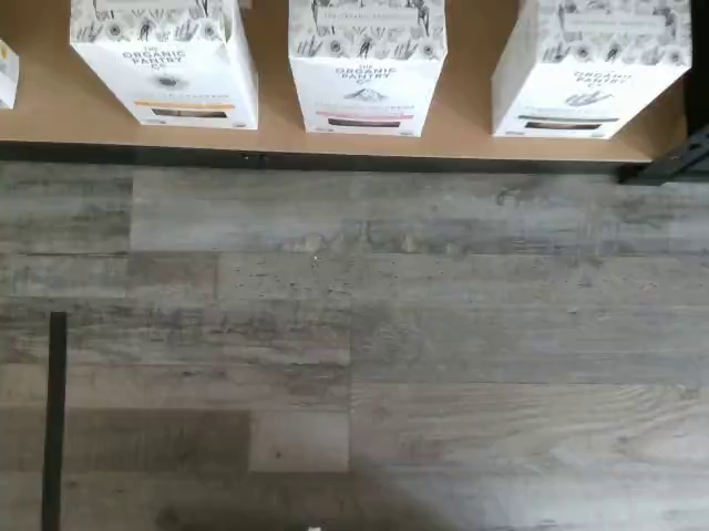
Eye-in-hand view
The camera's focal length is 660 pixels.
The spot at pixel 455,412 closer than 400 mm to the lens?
no

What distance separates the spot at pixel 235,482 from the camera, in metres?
about 0.713 m

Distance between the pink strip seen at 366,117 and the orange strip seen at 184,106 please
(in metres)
about 0.173 m

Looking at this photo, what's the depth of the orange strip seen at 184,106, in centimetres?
about 63.8 cm

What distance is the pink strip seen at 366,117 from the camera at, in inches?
about 25.2 in

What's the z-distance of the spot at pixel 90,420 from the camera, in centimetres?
about 72.1 cm

